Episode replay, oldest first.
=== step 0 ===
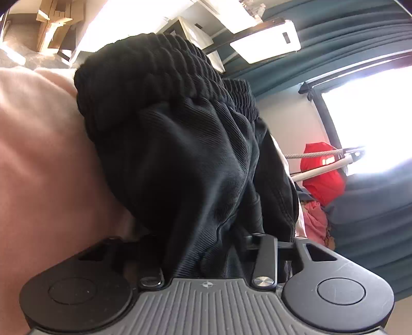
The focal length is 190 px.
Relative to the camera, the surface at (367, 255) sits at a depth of 125 centimetres.
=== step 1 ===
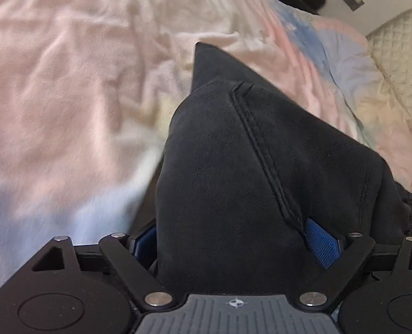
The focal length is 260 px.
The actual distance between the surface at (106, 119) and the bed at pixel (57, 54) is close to 6 centimetres.
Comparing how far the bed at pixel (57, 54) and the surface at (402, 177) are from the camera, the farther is the surface at (402, 177).
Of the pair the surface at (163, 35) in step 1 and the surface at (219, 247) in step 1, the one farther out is the surface at (163, 35) in step 1.
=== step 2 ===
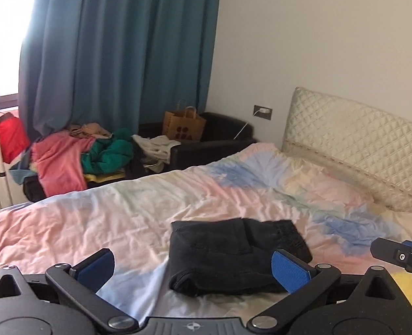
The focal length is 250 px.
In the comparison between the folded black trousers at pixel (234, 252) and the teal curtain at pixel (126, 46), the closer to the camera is the folded black trousers.
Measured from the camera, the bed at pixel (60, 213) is 65 centimetres away.
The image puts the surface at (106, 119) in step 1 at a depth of 15 centimetres.
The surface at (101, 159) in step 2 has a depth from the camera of 136 centimetres.
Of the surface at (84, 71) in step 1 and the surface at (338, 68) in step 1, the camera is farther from the surface at (338, 68) in step 1.
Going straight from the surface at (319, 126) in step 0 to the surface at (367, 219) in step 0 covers 91 centimetres.
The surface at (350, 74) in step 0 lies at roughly 116 centimetres from the camera.
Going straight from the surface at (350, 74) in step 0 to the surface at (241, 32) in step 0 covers 116 centimetres.
